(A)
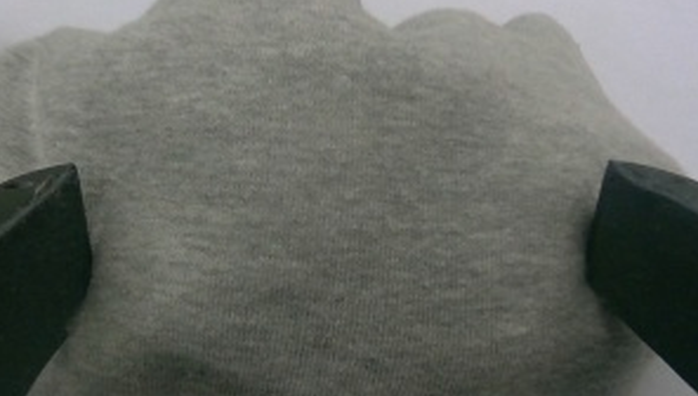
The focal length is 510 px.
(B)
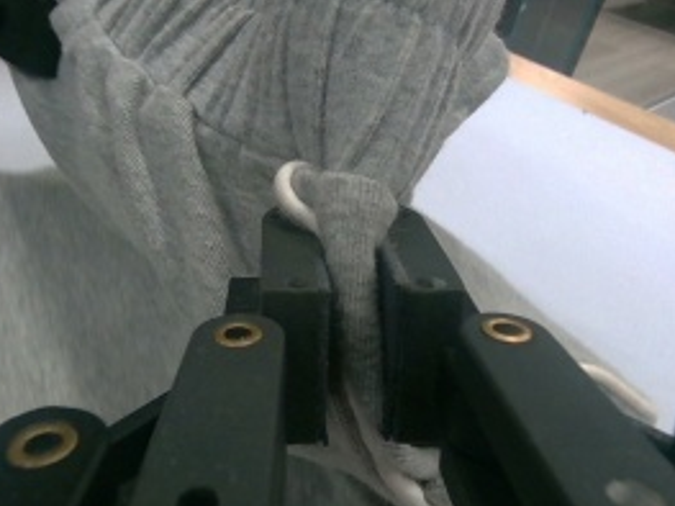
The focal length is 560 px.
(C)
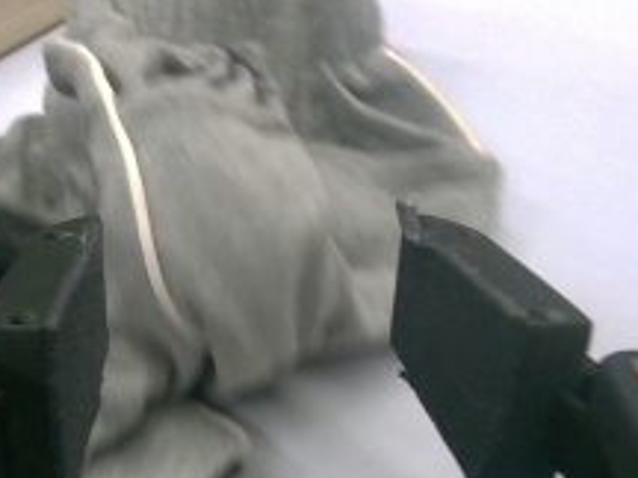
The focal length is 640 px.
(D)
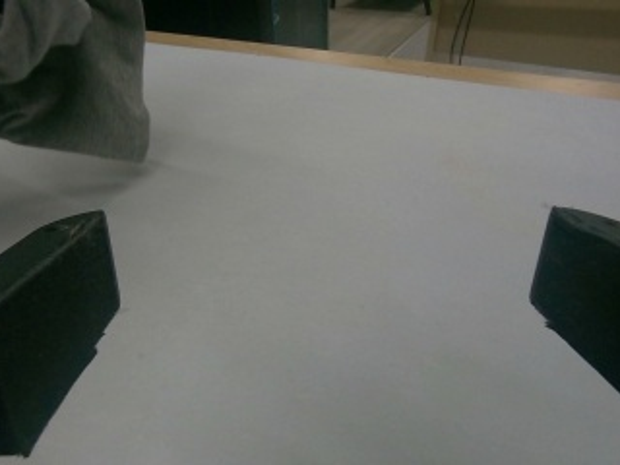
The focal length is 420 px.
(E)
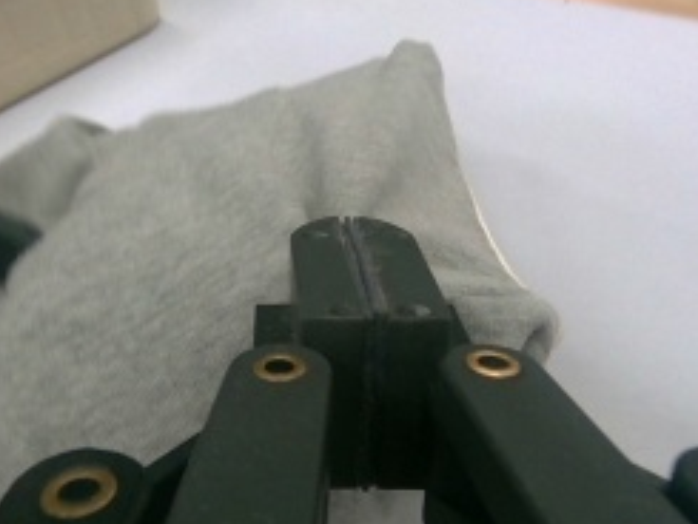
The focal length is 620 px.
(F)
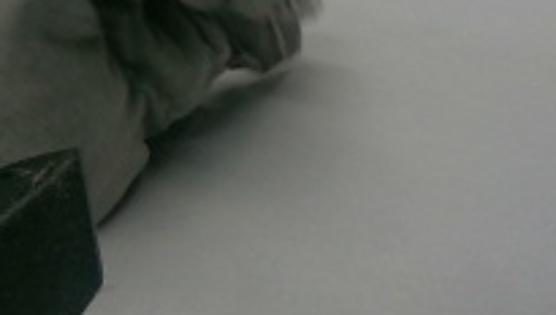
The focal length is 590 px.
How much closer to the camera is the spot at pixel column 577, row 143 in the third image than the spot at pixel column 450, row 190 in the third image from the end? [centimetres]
3.8 centimetres.
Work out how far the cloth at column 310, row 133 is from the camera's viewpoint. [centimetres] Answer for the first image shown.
Approx. 8.0 centimetres.
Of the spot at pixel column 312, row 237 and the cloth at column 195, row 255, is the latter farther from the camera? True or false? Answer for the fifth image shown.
True.
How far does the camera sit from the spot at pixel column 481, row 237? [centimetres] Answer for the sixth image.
Approx. 21.5 centimetres.
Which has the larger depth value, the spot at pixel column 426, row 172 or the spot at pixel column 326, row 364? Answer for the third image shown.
The spot at pixel column 426, row 172.
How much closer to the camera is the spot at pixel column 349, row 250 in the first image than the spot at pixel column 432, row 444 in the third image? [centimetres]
8.5 centimetres.
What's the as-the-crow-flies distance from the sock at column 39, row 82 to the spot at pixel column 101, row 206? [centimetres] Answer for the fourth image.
Approx. 8.4 centimetres.
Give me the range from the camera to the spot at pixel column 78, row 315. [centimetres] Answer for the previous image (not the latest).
Approx. 13.7 centimetres.
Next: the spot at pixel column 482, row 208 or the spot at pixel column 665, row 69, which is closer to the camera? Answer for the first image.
The spot at pixel column 482, row 208.
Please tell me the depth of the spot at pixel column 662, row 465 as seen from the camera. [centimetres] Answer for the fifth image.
Approx. 18.2 centimetres.
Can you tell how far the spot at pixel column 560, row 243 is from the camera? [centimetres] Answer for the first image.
Approx. 8.3 centimetres.
